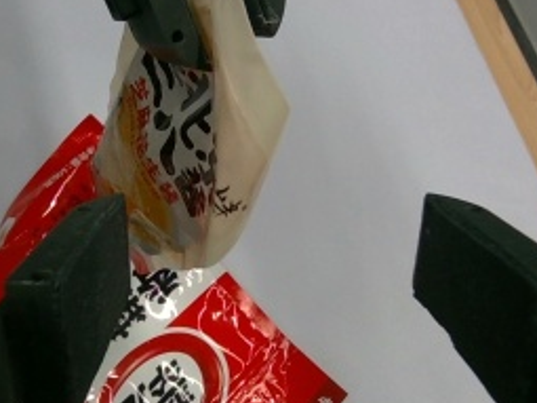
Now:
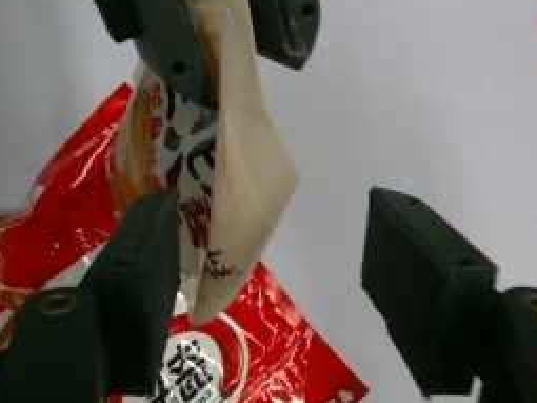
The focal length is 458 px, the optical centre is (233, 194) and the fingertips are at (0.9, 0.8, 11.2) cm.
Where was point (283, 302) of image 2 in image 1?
[257, 316]
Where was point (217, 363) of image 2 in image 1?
[198, 382]
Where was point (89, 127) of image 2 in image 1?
[58, 158]
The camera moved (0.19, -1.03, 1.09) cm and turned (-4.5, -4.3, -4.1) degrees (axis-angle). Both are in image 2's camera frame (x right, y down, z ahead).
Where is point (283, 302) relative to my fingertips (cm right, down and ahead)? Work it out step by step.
In image 1: (257, 316)
Lens distortion: small
Without the rotation = (257, 316) rotated by (4.5, 4.3, 4.1) degrees = (283, 281)
Parallax in y = 281 − 302 = -21 px
Pixels from centre = 281 − 194 = 87 px
Depth = (focal length × move down − pixels from centre × move ahead) ÷ parallax = (458 × (-1.03) − 87 × 1.09) ÷ (-21) = (-471.74 − 94.83) ÷ (-21) = -566.57 ÷ (-21) = 27.0 cm
Right of the camera = (x − centre x) × depth ÷ focal length = (283 − 233) × 27.0 ÷ 458 = 2.9 cm
Down from the camera = (y − centre y) × depth ÷ focal length = (302 − 194) × 27.0 ÷ 458 = 6.4 cm
From the fingertips = (right, down, depth) − fingertips = (2.9, 6.4, 27.0) − (0.9, 0.8, 11.2) = (2.0, 5.6, 15.8) cm
Between the fingers? no
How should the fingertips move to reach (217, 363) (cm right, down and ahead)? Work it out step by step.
In image 1: (198, 382)
Lens distortion: small
Without the rotation = (198, 382) rotated by (4.5, 4.3, 4.1) degrees = (221, 339)
Parallax in y = 339 − 363 = -24 px
Pixels from centre = 339 − 194 = 145 px
Depth = (focal length × move down − pixels from centre × move ahead) ÷ parallax = (458 × (-1.03) − 145 × 1.09) ÷ (-24) = (-471.74 − 158.05) ÷ (-24) = -629.79 ÷ (-24) = 26.2 cm
Right of the camera = (x − centre x) × depth ÷ focal length = (217 − 233) × 26.2 ÷ 458 = -0.9 cm
Down from the camera = (y − centre y) × depth ÷ focal length = (363 − 194) × 26.2 ÷ 458 = 9.7 cm
From the fingertips = (right, down, depth) − fingertips = (-0.9, 9.7, 26.2) − (0.9, 0.8, 11.2) = (-1.8, 8.9, 15.0) cm
Between the fingers? no
